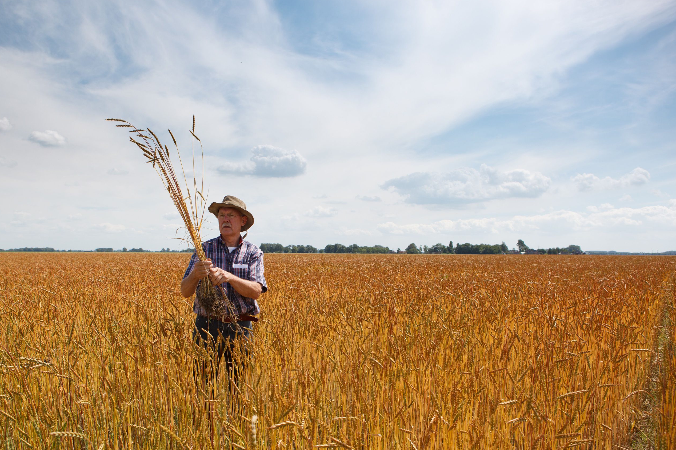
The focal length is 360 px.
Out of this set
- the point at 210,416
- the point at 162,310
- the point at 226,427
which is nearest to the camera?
the point at 226,427

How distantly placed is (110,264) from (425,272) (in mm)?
13074

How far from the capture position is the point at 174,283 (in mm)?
7668

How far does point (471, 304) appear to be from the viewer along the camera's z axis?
499cm

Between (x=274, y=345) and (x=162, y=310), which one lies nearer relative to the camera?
(x=274, y=345)

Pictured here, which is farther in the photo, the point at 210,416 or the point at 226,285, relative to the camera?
the point at 226,285

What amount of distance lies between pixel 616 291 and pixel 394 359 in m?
5.86

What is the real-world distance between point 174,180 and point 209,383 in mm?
1544

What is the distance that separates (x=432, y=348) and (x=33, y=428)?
2713 millimetres

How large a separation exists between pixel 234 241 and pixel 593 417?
297cm

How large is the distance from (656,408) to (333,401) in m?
1.87

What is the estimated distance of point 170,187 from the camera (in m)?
2.81

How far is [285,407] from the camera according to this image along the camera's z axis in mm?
1390

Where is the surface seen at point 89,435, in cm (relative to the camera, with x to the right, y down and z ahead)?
(-130, 111, 187)

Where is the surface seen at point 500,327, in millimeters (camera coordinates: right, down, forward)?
(1802, 1144, 3955)

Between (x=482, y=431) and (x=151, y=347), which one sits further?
(x=151, y=347)

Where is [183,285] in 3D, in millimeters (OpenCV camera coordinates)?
(-1227, 485, 2830)

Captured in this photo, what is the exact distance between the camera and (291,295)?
5974 millimetres

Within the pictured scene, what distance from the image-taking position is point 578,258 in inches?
1312

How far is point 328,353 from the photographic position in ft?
8.76

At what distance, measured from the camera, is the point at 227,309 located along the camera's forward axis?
2822 millimetres

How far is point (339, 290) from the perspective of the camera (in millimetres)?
6185

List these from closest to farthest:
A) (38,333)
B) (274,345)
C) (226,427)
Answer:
(226,427), (274,345), (38,333)
